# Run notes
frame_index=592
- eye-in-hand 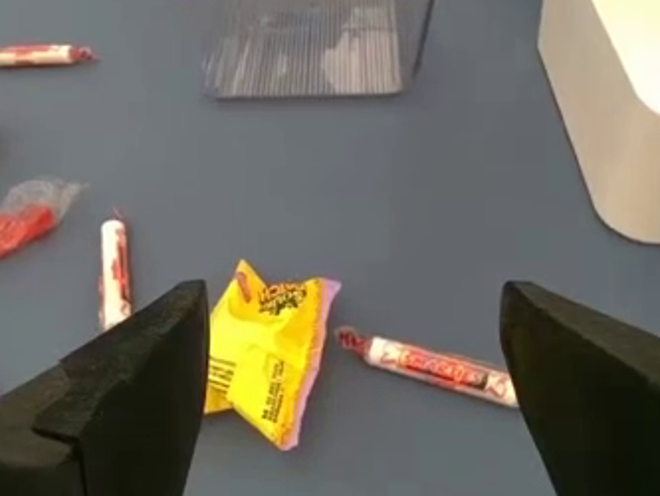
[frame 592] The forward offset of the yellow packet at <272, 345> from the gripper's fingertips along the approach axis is 5.1 in.
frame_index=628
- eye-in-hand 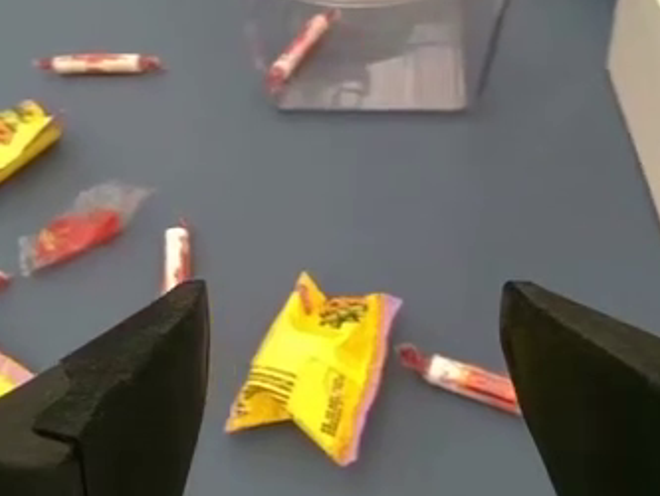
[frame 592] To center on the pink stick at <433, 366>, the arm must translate right.
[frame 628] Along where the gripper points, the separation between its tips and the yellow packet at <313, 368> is 4.9 in.
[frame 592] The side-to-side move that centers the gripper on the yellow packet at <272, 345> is 0.8 in left.
